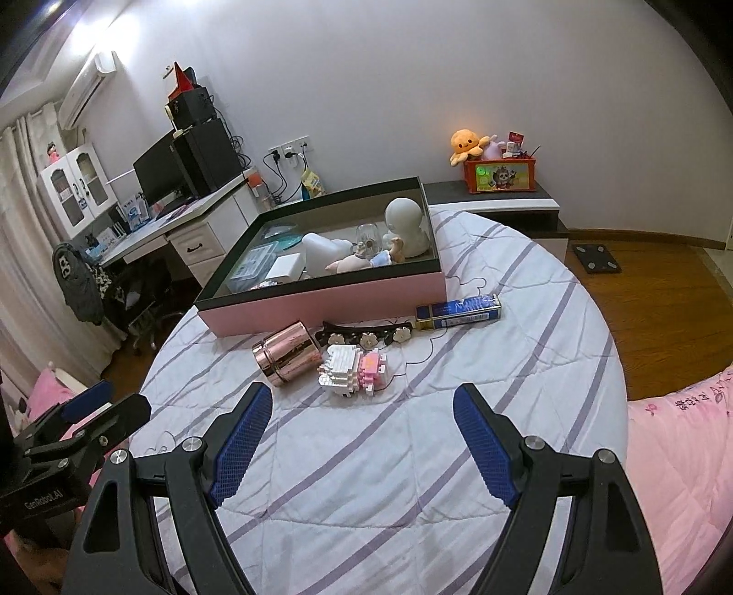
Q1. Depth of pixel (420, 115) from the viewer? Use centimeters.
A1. ~108.1 centimeters

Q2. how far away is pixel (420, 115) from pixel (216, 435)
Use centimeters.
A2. ~144.6 centimeters

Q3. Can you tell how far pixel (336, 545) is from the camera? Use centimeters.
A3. ~13.7 centimeters

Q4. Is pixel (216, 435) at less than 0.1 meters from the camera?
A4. yep

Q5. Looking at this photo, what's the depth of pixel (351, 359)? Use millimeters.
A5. ~224 millimeters

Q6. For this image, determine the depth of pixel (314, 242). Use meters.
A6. ~0.312 meters

